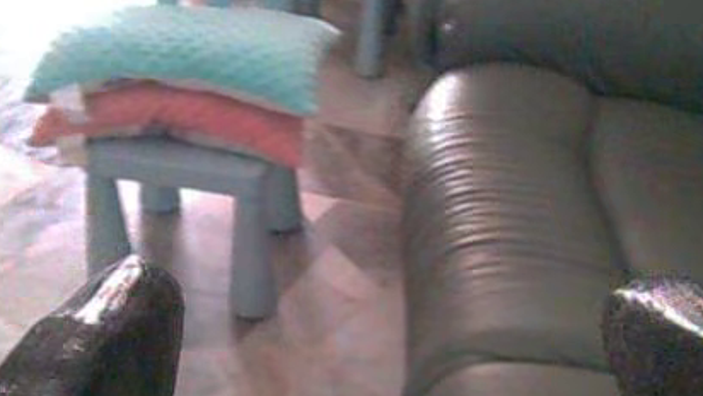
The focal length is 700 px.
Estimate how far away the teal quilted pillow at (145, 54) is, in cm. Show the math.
Actual span ≈ 39.8 cm
Opposite edges: (51, 49), (320, 64)
Apparent span = √((320 − 51)² + (64 − 49)²) = 269 px
Depth = focal length × actual span ÷ apparent span = 700 × 39.8 ÷ 269 = 103.6 cm
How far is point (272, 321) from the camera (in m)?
1.24
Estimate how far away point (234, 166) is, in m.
1.07
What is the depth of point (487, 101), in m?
0.94
